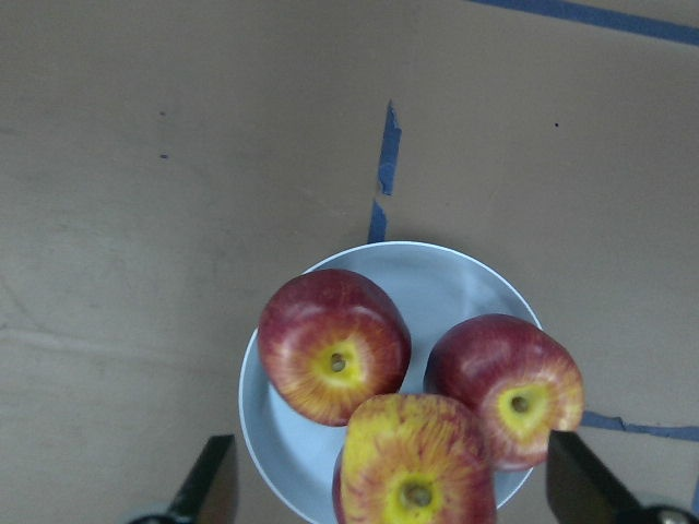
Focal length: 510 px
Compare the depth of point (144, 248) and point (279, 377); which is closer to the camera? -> point (279, 377)
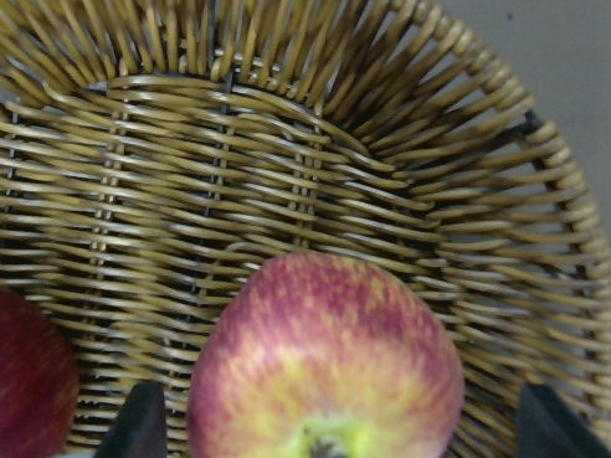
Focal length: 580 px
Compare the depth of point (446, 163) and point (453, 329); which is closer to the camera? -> point (446, 163)
